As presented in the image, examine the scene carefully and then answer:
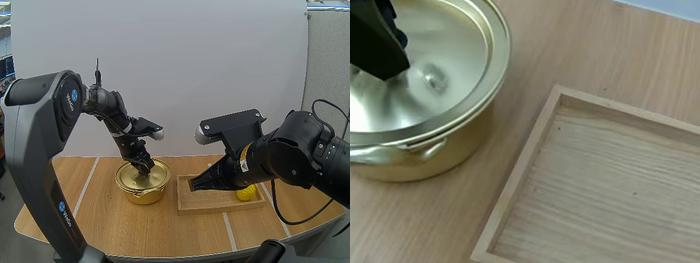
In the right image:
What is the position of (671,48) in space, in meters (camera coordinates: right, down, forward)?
(0.139, -0.079, 0.437)

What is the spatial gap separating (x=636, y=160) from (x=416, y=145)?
6.36 inches

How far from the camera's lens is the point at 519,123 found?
0.39m

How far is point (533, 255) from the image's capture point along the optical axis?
314mm

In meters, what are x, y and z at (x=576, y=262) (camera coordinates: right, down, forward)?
(0.035, 0.089, 0.308)

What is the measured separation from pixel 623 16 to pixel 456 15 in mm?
177

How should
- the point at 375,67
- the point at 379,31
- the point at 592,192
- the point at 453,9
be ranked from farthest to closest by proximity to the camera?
1. the point at 453,9
2. the point at 592,192
3. the point at 375,67
4. the point at 379,31

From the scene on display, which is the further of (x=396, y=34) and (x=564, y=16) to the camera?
(x=564, y=16)

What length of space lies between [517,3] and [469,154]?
0.616ft

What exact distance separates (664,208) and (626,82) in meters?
0.13

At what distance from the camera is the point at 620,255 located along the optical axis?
309 mm

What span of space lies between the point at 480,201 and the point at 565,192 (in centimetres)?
6.4

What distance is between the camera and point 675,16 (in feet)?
1.53

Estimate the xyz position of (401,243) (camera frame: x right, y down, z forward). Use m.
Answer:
(-0.086, 0.079, 0.336)

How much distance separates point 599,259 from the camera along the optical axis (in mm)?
308

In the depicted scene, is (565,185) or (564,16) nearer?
(565,185)

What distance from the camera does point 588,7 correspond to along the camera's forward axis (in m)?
0.48

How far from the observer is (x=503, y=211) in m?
0.32

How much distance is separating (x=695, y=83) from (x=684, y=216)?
0.14 metres

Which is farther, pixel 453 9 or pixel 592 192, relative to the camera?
pixel 453 9

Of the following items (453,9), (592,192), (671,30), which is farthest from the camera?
(671,30)

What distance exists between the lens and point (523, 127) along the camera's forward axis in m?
0.39

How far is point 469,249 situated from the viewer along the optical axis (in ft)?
1.08
